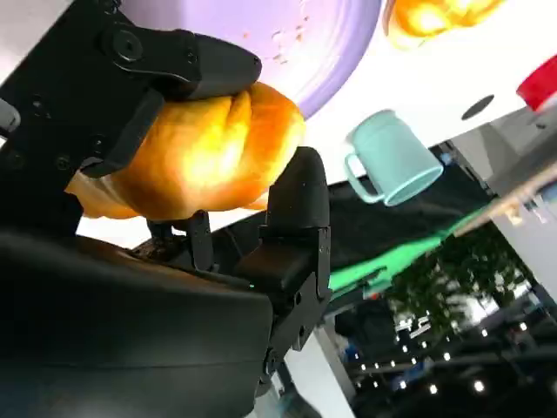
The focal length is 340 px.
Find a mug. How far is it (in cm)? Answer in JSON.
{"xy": [401, 167], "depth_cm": 38.7}
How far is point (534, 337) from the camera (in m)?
4.131
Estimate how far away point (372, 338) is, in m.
3.062
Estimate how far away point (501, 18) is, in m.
0.353
